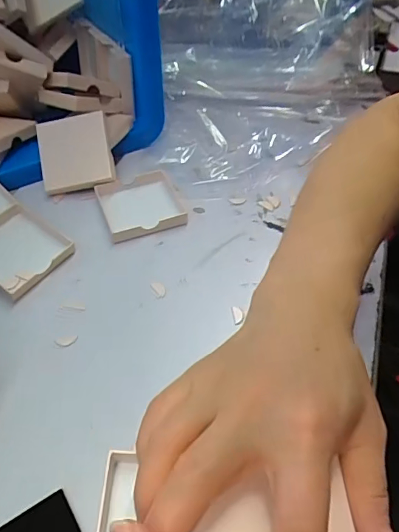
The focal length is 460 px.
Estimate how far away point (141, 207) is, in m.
0.473
